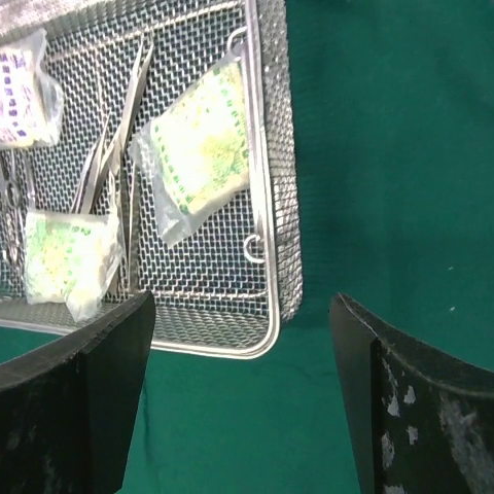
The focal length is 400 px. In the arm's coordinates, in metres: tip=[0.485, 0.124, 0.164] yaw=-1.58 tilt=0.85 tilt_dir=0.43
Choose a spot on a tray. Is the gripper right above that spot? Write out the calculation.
Tray: pixel (226, 285)
Where the gripper would land: (340, 255)
Gap right in the picture ≈ -0.088 m
Gap up in the picture ≈ -0.027 m
Picture right, in the arm's axes = (cos(yaw), sin(yaw)) = (cos(-1.58), sin(-1.58)) = (-0.009, -1.000)
Picture up, in the arm's axes = (-sin(yaw), cos(yaw)) = (1.000, -0.009)
Move = gap right * picture right + gap up * picture up = -0.088 * (-0.009, -1.000) + (-0.027) * (1.000, -0.009) = (-0.026, 0.088) m
Goal = tip + move = (0.485, 0.124) + (-0.026, 0.088) = (0.459, 0.212) m
Length of the move = sqrt((-0.026)^2 + 0.088^2) = 0.092 m
Lined up (within 0.02 m)? 0.092 >= 0.02, so no
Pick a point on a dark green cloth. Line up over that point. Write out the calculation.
Dark green cloth: pixel (439, 108)
Where the gripper would land: (340, 255)
Gap right in the picture ≈ 0.059 m
Gap up in the picture ≈ 0.089 m
Picture right, in the arm's axes = (cos(yaw), sin(yaw)) = (cos(-1.58), sin(-1.58)) = (-0.009, -1.000)
Picture up, in the arm's axes = (-sin(yaw), cos(yaw)) = (1.000, -0.009)
Move = gap right * picture right + gap up * picture up = 0.059 * (-0.009, -1.000) + 0.089 * (1.000, -0.009) = (0.088, -0.060) m
Goal = tip + move = (0.485, 0.124) + (0.088, -0.060) = (0.573, 0.064) m
Length of the move = sqrt(0.088^2 + (-0.060)^2) = 0.107 m
Lined up before the move (within 0.02 m)? 0.107 >= 0.02, so no
